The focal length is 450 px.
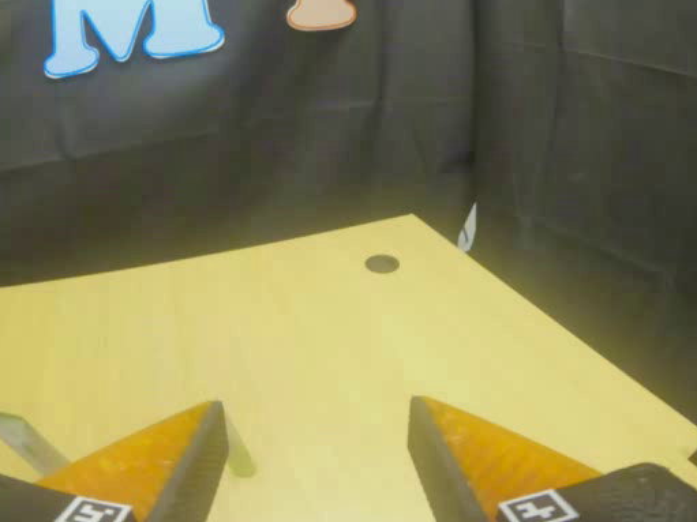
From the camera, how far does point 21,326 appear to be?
0.503 m

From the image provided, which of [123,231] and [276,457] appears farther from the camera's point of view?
[123,231]

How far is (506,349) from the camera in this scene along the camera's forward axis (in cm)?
49.9

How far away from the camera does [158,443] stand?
11.9 centimetres

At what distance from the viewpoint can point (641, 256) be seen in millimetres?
766

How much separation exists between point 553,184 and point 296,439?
831mm

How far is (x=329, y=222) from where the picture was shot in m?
0.972

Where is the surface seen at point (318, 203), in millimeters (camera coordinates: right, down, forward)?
(-65, -141, 947)

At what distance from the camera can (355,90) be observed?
35.61 inches

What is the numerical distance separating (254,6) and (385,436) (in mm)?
891

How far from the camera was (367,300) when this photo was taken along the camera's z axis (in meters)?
0.599

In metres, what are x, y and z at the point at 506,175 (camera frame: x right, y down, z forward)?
(0.397, -0.231, 1.022)

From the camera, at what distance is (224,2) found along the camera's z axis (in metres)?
0.720

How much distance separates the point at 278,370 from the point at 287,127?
594 millimetres

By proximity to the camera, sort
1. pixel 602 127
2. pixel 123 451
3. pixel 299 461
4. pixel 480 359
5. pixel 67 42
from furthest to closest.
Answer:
pixel 602 127 → pixel 67 42 → pixel 480 359 → pixel 299 461 → pixel 123 451

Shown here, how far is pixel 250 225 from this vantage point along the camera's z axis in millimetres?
899

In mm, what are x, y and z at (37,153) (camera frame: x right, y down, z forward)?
(-603, -218, 672)

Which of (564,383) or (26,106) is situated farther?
(26,106)

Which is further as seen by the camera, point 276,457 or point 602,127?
point 602,127

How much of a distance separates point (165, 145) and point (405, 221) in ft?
1.618

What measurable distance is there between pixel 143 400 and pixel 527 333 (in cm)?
46.2

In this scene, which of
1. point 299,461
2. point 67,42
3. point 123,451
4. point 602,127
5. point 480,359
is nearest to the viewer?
point 123,451

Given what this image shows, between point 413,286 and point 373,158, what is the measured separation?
0.464 m
